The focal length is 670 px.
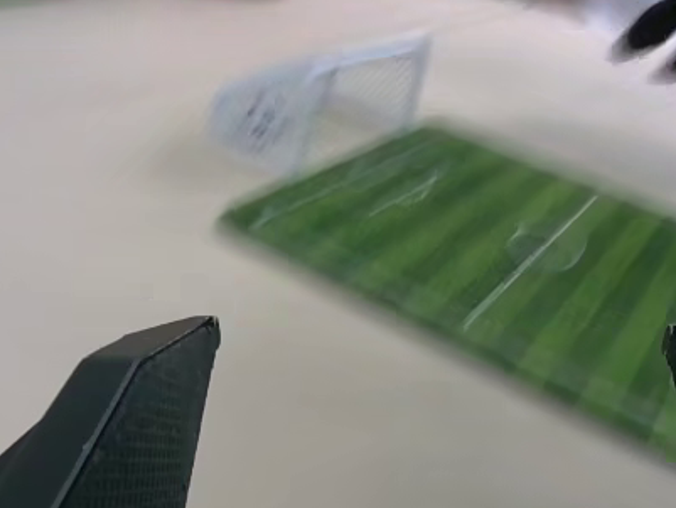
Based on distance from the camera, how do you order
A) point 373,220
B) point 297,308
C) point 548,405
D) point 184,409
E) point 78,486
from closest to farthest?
point 78,486 → point 184,409 → point 548,405 → point 297,308 → point 373,220

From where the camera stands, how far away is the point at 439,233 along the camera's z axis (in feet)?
0.989

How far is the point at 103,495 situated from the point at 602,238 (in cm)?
29.8

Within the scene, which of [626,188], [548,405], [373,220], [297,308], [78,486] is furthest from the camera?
[626,188]

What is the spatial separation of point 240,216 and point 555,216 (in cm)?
15.7

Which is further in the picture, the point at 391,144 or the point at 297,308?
the point at 391,144

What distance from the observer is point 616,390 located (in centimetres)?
22.0

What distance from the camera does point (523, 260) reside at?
29.0 cm

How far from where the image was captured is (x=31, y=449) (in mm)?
63

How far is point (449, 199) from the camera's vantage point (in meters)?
0.333

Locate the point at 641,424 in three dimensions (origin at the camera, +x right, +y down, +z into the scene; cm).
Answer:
(9.9, 5.6, 20.6)

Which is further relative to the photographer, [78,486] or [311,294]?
[311,294]

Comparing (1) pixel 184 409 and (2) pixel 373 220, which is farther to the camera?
(2) pixel 373 220

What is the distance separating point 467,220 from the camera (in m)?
0.316

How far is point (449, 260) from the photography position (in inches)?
11.10

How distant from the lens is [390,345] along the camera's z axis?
0.765 ft

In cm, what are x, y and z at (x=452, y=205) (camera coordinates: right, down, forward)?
(5.7, -2.4, 32.8)

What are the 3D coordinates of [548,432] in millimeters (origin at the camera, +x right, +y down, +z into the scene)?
(67, 57, 202)

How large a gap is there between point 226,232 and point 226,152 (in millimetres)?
80

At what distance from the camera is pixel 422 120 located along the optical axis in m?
0.430

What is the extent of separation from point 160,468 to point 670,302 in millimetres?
257

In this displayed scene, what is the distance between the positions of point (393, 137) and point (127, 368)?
0.336m
